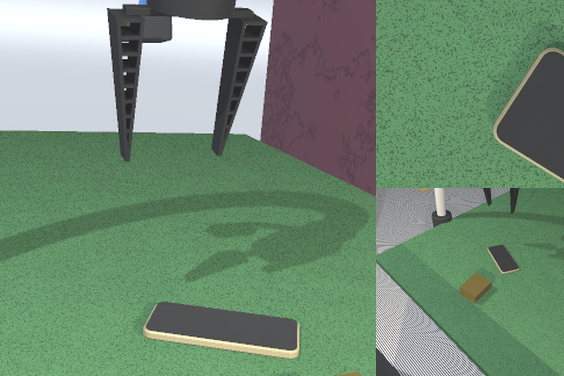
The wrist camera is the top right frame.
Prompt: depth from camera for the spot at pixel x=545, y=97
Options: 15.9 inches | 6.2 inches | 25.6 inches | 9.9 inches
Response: 9.9 inches

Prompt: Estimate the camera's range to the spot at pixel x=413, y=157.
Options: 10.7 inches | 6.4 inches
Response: 10.7 inches

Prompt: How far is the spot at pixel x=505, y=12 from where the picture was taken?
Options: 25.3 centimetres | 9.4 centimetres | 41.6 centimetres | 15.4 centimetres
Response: 25.3 centimetres

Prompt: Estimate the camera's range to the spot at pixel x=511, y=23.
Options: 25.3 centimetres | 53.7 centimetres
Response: 25.3 centimetres

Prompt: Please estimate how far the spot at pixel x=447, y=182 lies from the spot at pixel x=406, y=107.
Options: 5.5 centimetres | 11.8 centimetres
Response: 5.5 centimetres

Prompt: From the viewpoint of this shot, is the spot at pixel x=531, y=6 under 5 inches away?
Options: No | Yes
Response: No

